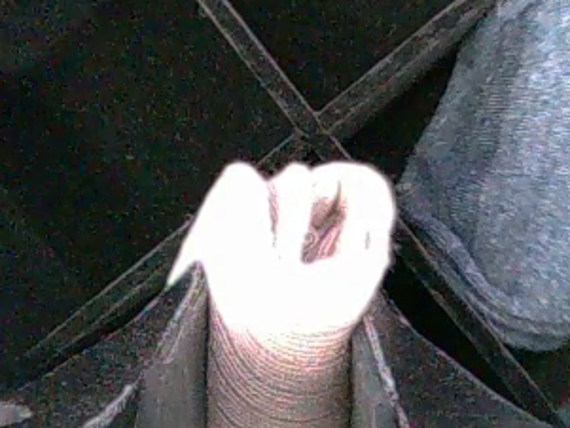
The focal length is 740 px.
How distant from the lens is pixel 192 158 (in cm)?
21.3

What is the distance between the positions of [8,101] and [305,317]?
0.468ft

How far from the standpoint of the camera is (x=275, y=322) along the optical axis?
0.11 metres

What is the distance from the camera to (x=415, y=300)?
0.17 metres

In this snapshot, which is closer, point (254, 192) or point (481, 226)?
point (254, 192)

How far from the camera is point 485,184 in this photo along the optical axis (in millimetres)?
164

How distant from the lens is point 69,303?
0.20 meters

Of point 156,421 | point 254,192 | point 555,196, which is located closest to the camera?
point 156,421

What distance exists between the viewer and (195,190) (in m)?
0.21

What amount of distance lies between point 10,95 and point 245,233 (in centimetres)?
12.0

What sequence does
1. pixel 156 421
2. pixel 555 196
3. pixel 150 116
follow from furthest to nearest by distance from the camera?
pixel 150 116, pixel 555 196, pixel 156 421

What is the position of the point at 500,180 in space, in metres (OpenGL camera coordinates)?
(0.048, 0.007, -0.162)

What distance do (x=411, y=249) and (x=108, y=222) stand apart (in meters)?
0.10

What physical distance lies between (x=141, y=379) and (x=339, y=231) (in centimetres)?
5.4

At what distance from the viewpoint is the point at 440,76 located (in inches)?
7.92

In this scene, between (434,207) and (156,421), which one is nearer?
(156,421)

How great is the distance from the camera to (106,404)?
0.08m

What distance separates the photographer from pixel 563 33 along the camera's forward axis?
0.16 metres

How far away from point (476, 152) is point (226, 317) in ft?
0.27

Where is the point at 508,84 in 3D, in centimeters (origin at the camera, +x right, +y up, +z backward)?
(5.1, 2.9, -16.5)

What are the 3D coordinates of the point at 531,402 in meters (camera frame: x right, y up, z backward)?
(0.051, -0.039, -0.153)

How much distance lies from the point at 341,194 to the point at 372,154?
0.07 m

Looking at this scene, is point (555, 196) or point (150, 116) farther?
point (150, 116)
